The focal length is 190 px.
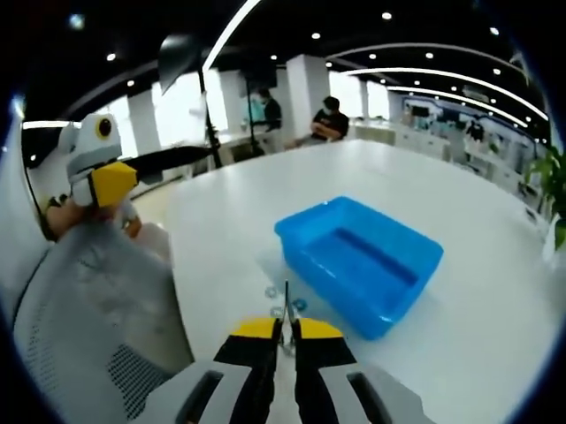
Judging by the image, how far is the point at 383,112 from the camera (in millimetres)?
4539

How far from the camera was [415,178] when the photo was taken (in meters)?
0.460

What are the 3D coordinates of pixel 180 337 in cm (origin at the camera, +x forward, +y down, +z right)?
(16.8, 13.3, -12.4)

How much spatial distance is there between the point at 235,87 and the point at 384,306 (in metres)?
4.356

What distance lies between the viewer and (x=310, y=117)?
3054 mm

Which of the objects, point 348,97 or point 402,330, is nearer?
point 402,330

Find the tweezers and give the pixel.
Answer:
[286,300]

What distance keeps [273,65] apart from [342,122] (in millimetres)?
1011

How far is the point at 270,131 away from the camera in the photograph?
2.027 metres

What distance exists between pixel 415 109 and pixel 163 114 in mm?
5637

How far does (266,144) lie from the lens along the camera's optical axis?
2131 millimetres

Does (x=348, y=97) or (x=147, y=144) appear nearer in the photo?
(x=147, y=144)

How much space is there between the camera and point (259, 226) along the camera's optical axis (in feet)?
1.070

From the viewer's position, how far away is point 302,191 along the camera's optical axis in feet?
1.427

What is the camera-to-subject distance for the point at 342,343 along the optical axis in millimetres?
73

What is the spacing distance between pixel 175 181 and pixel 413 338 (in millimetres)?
4133

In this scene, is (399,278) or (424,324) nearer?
(424,324)

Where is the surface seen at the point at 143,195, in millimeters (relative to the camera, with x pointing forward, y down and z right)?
(3088, -639, -2985)
